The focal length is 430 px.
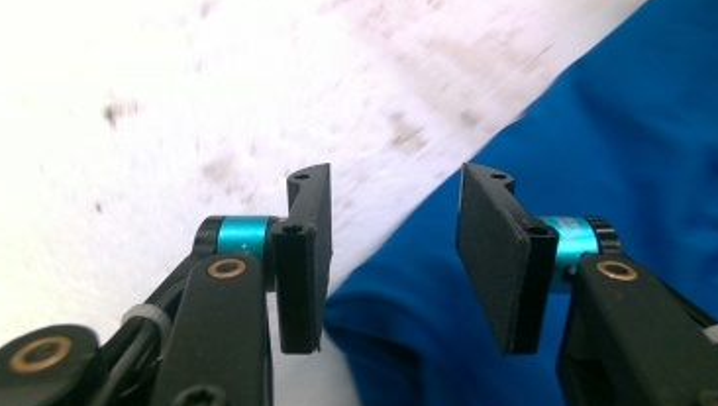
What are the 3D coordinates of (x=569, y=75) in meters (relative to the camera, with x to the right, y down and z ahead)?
(0.101, -0.061, 0.202)

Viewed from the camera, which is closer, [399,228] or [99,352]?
[99,352]

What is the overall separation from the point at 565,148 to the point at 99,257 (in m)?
0.178

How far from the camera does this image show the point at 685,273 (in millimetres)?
144

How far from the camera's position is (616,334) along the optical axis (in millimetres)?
58

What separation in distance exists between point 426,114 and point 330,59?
0.174ft

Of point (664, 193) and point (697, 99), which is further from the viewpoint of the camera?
point (697, 99)

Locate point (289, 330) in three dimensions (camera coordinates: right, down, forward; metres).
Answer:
(-0.014, 0.025, 0.084)

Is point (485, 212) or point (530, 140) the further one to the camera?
point (530, 140)

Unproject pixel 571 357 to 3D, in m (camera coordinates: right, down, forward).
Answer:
(0.038, 0.028, 0.076)

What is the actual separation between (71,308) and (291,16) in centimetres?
16.1

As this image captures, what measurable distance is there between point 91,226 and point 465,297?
4.80 inches

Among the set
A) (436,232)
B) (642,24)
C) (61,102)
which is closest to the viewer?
(436,232)

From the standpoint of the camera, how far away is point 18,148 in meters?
0.153

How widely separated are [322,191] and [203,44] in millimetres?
138

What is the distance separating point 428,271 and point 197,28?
0.523 ft

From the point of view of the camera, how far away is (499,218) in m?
0.087

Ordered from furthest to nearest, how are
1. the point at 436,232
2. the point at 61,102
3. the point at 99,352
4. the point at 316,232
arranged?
the point at 61,102 > the point at 436,232 > the point at 316,232 > the point at 99,352

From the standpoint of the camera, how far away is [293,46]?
0.200 m

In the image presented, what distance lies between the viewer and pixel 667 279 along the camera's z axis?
14.3 centimetres

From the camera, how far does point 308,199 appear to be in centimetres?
8.9

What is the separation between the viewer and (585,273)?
71 mm

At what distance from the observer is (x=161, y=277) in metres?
0.133
